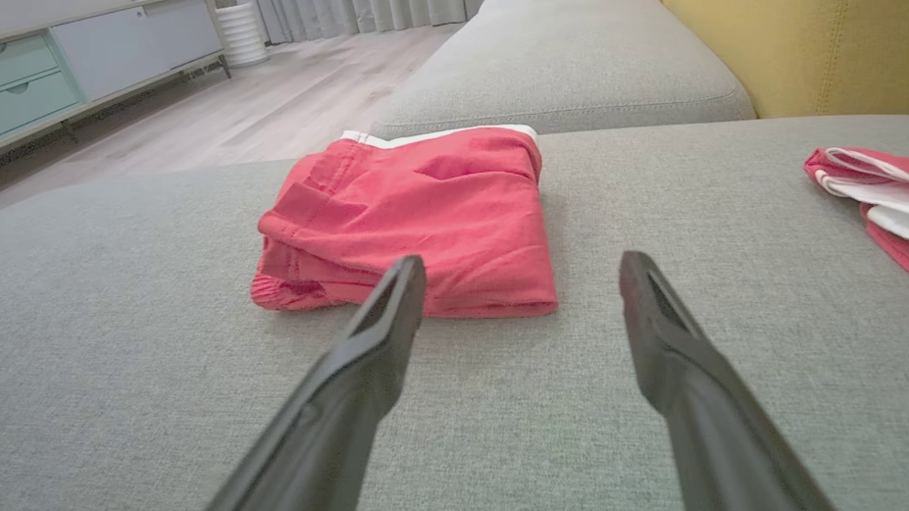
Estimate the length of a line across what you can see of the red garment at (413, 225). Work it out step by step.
Actual size ≈ 14.0 cm
Endpoints: (261, 231), (542, 220)
Size in the image = sqrt((542 - 261)^2 + (231 - 220)^2) = 281 px
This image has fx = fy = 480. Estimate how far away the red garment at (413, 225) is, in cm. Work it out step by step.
Depth = focal length * actual size / size in the image = 480 * 14.0 / 281 = 23.9 cm
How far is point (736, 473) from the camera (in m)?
0.064
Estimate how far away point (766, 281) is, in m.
0.243
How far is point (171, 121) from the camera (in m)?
2.265
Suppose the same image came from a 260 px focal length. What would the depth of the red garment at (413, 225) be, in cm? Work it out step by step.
Depth = focal length * actual size / size in the image = 260 * 14.0 / 281 = 13.0 cm
